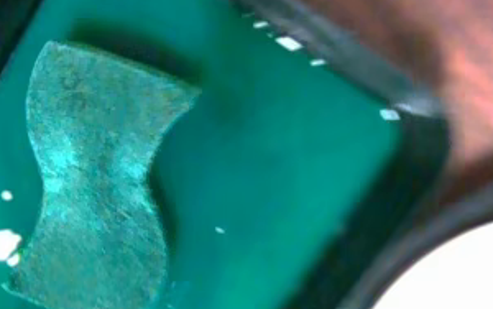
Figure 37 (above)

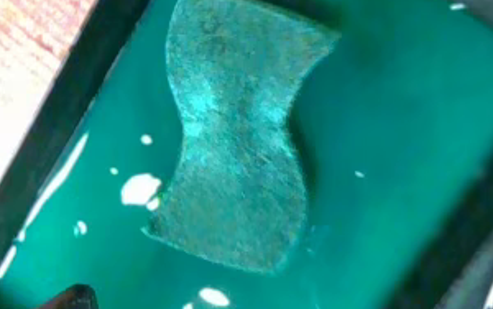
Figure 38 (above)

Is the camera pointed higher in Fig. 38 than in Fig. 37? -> no
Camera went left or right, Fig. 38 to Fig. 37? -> right
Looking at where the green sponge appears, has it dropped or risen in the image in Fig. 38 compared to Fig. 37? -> risen
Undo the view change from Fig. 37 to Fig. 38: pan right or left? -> right
